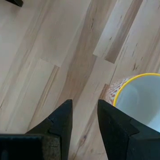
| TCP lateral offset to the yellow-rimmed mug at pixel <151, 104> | Right: 13.3cm. |
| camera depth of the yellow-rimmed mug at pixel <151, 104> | 26.5cm. |
